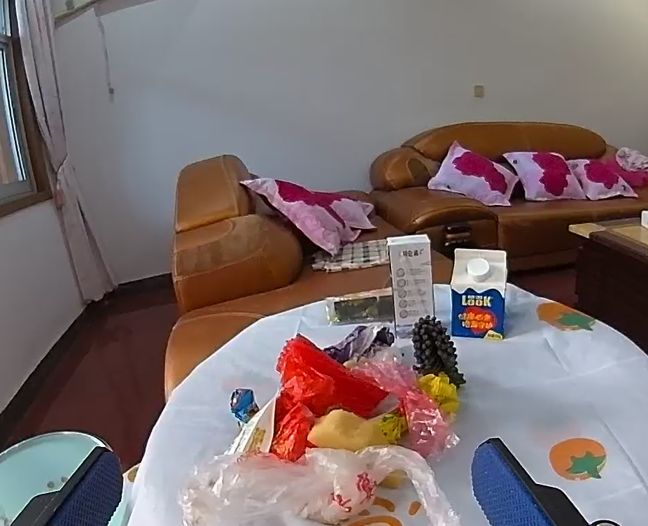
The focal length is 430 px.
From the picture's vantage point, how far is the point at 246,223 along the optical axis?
1.53 meters

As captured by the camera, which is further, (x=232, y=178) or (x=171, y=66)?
(x=171, y=66)

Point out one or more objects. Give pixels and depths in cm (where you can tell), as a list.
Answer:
- small blue foil wrapper [243,403]: 40.6 cm
- tablecloth [508,397]: 40.8 cm
- yellow scrap [347,426]: 32.4 cm
- bin [17,482]: 39.4 cm
- crumpled clear plastic bag [318,485]
- tall white box [409,280]: 54.5 cm

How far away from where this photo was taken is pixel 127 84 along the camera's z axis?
2.49 metres

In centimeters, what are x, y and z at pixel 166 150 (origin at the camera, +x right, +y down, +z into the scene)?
(-101.0, -76.8, 264.9)

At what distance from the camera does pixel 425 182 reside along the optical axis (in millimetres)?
2589

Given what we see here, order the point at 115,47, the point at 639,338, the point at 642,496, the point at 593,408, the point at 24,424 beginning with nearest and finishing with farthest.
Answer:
the point at 642,496 → the point at 593,408 → the point at 639,338 → the point at 24,424 → the point at 115,47

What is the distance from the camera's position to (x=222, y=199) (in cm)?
165.0

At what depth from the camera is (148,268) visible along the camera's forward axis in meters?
2.80

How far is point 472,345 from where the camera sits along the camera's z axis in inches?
20.60

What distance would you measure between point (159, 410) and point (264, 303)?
0.70 m

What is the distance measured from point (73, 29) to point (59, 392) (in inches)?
93.69

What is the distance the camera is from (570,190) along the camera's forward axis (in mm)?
2431

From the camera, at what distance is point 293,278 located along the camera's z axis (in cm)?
152.8

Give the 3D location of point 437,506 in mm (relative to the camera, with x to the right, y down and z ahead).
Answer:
(74, 150, 233)

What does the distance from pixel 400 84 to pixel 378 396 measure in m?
2.85

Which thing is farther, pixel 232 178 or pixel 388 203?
pixel 388 203

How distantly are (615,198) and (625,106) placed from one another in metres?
1.52
